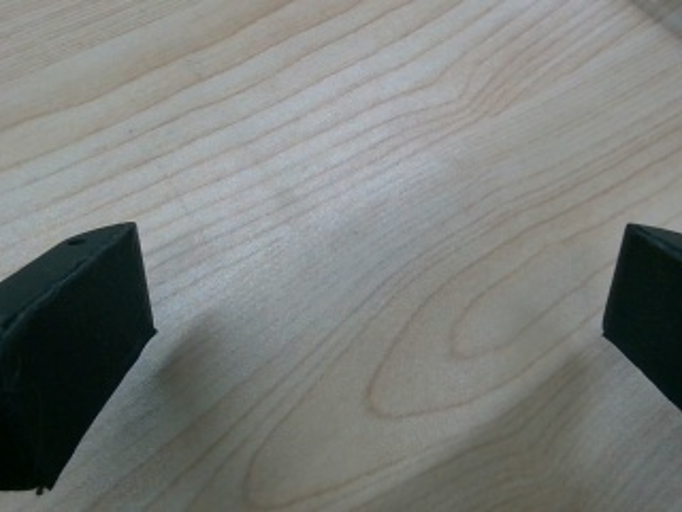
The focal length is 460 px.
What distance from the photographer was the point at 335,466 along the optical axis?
9.5 cm

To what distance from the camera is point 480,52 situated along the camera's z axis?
0.464 ft

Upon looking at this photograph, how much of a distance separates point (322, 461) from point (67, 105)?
118 mm

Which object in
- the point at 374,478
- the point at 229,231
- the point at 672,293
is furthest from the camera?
the point at 229,231

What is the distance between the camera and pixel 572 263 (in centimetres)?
11.4

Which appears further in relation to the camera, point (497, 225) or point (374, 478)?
point (497, 225)

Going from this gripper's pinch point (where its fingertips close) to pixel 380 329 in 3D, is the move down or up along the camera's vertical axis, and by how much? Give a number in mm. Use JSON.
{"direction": "down", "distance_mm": 22}

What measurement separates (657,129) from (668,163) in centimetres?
1.2

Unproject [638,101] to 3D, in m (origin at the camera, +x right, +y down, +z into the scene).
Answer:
(0.088, -0.046, 0.135)

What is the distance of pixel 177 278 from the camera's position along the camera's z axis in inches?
4.40

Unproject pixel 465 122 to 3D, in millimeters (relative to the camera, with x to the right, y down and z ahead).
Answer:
(36, -38, 131)

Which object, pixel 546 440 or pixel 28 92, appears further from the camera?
pixel 28 92

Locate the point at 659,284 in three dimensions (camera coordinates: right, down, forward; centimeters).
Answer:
(5.2, 0.5, 7.4)

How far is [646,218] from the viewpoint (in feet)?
0.39

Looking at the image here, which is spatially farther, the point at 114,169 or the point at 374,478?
the point at 114,169

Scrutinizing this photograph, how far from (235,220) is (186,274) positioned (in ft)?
0.06

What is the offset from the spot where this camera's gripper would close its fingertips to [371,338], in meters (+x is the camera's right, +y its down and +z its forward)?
(0.000, 0.023, -0.001)

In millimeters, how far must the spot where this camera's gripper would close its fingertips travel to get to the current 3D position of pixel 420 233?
17

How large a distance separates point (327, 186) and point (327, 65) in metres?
0.04

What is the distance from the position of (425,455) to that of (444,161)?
74 mm

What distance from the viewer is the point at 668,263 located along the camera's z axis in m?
0.07

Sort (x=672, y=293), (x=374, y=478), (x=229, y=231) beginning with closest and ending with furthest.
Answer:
(x=672, y=293) < (x=374, y=478) < (x=229, y=231)

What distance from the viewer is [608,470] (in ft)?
0.31

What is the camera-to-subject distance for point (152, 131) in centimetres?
12.8

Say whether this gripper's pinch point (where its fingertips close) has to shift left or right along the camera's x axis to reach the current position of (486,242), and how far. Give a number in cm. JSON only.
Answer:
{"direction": "right", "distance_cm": 3.0}

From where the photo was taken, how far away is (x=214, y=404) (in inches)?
3.95

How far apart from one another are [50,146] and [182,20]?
0.06m
